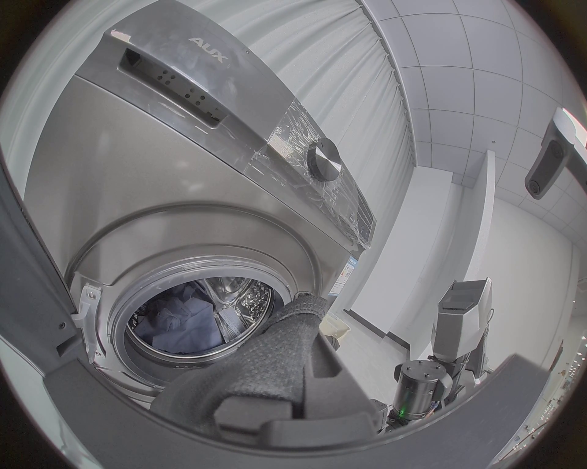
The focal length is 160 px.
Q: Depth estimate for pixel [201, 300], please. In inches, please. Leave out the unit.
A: 17.9
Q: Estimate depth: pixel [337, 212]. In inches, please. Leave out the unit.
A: 10.0
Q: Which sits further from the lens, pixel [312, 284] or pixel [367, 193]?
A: pixel [367, 193]
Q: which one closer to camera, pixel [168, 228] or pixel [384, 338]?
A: pixel [168, 228]
